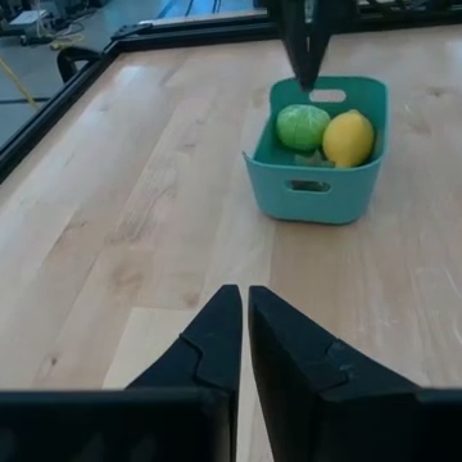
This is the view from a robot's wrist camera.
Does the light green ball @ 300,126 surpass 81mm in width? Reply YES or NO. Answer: NO
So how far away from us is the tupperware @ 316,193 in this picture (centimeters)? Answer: The tupperware @ 316,193 lies at roughly 30.5cm from the camera.
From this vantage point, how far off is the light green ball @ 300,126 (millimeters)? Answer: From the lens, the light green ball @ 300,126 is about 383mm away.
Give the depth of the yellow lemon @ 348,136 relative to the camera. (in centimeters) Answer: The yellow lemon @ 348,136 has a depth from the camera of 35.6cm.
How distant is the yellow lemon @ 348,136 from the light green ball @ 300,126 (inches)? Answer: Measured point to point, the light green ball @ 300,126 and the yellow lemon @ 348,136 are 1.8in apart.
